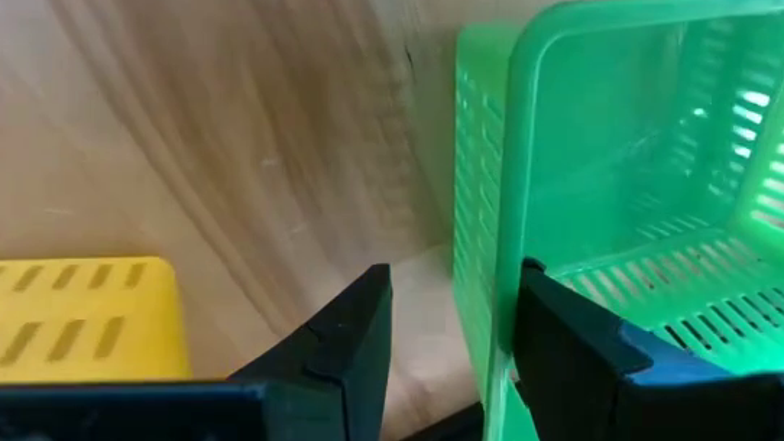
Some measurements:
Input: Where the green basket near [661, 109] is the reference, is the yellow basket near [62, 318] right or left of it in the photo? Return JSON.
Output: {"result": "left"}
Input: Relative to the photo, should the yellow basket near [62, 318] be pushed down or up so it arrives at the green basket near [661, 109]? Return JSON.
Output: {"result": "up"}
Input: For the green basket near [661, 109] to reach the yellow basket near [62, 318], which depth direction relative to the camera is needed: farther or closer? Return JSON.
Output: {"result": "closer"}
